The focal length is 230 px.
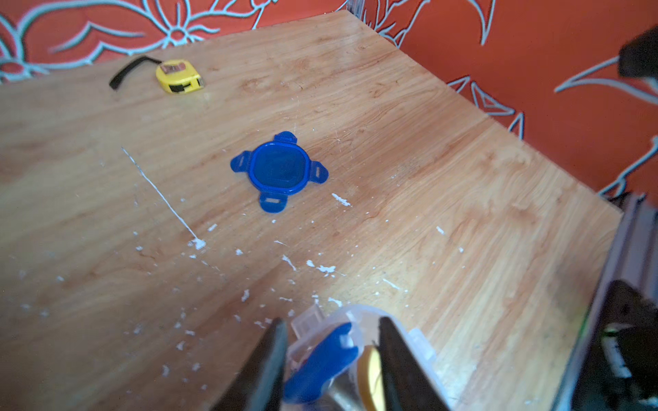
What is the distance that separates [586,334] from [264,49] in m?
0.643

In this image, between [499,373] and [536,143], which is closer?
[499,373]

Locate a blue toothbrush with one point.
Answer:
(320, 363)

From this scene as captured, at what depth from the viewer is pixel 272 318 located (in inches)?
9.06

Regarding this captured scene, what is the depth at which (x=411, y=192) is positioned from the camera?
13.30 inches

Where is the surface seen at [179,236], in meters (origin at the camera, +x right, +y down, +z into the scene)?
(-0.170, 0.039, 0.256)

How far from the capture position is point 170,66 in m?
0.358

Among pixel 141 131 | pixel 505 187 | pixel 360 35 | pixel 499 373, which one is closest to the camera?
pixel 499 373

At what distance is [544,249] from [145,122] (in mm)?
587

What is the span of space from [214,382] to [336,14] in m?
0.726

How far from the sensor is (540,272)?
302 mm

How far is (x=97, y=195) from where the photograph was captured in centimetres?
26.5

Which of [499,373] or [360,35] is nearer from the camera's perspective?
[499,373]

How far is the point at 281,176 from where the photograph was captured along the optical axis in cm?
30.8

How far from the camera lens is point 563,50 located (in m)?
0.403

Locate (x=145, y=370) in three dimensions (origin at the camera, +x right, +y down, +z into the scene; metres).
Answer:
(-0.160, 0.137, 0.196)

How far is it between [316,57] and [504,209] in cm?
43.3

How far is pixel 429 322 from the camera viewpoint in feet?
0.821
